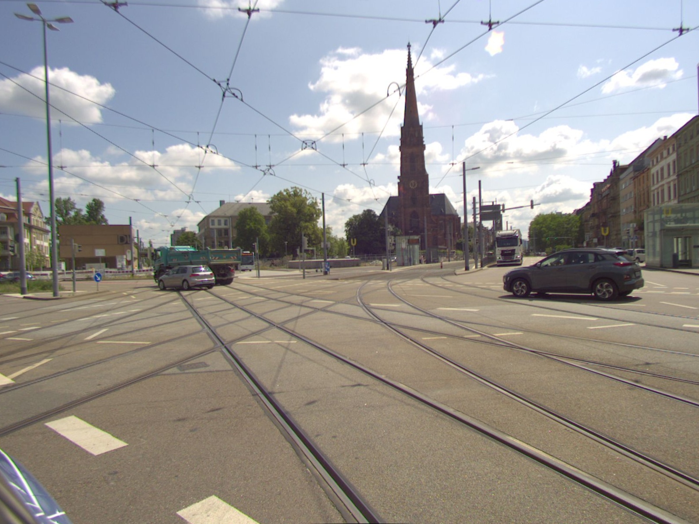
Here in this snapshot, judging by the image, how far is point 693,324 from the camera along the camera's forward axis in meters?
8.72

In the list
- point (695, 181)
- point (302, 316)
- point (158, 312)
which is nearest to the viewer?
point (302, 316)

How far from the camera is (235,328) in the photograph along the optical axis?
37.1 feet

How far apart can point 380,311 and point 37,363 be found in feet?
27.8

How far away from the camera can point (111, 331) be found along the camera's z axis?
1184 cm

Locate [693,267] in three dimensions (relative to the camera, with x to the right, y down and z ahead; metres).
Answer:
(23.18, 0.32, 28.44)

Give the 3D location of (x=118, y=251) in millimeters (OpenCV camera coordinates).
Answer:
(-34908, -1551, 67349)

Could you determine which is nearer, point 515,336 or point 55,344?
point 515,336

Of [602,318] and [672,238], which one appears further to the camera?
[672,238]

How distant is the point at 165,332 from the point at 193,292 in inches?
591

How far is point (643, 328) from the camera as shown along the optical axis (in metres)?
8.63

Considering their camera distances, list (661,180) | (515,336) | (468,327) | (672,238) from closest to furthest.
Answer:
(515,336) → (468,327) → (672,238) → (661,180)

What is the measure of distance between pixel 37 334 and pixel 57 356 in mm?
4590

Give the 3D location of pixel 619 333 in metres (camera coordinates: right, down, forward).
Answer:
(5.02, 1.29, 7.91)

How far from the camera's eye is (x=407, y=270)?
62.1 m

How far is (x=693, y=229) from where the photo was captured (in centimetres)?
2848

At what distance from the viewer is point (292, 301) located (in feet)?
63.6

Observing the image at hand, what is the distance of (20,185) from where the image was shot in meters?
28.7

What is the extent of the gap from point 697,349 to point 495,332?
3.26m

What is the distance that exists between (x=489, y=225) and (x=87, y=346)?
3920 cm

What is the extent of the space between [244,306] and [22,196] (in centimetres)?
2088

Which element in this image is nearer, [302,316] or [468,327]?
[468,327]

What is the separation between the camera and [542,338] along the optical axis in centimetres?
794
